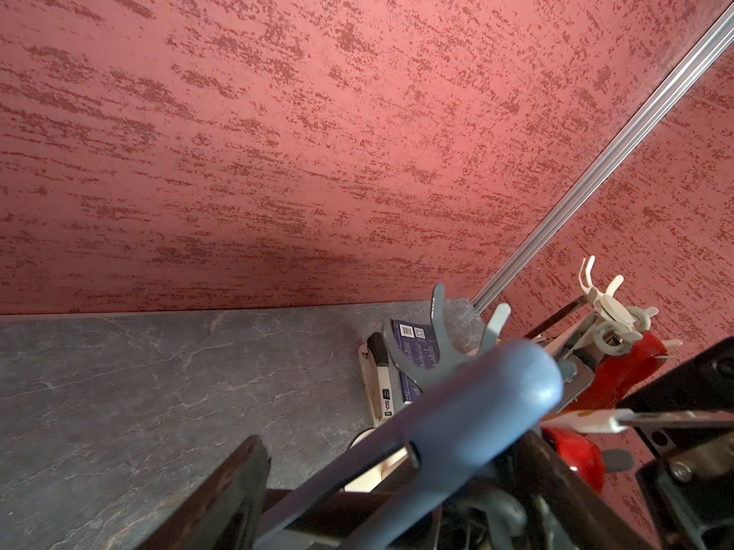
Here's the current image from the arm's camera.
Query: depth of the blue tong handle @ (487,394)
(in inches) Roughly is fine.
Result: Roughly 3 inches from the viewpoint.
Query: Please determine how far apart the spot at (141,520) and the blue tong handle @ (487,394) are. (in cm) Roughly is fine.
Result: Approximately 45 centimetres.
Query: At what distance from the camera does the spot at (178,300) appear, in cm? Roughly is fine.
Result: 53 centimetres or so.
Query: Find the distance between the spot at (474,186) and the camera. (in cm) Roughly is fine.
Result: That's 57 centimetres.
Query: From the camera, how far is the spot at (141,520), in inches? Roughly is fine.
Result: 14 inches or so.
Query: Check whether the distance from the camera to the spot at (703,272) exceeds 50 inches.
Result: Nope.
